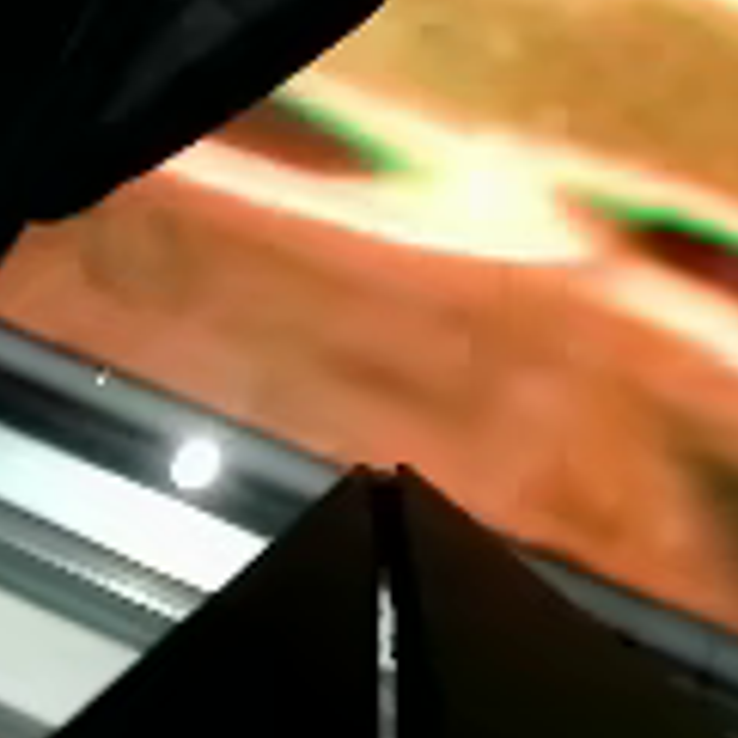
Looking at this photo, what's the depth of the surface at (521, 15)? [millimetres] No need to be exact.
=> 362
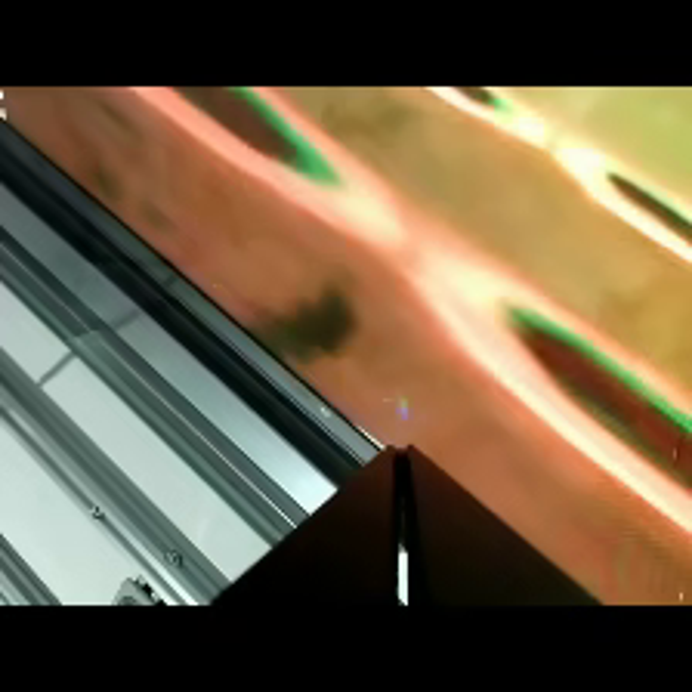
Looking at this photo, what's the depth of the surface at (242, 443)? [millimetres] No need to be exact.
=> 344
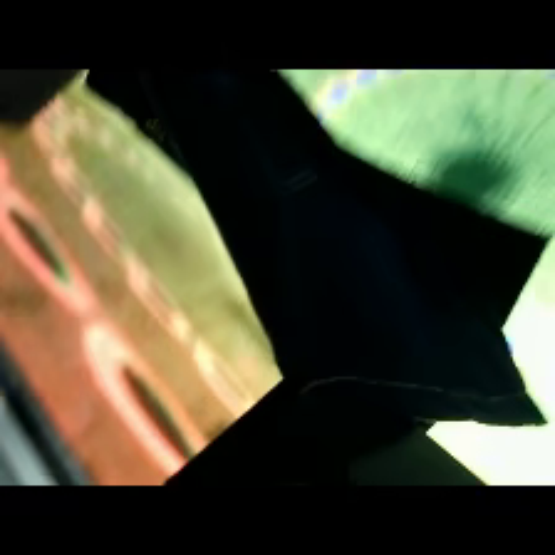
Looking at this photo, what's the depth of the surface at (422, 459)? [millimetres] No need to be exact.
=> 106
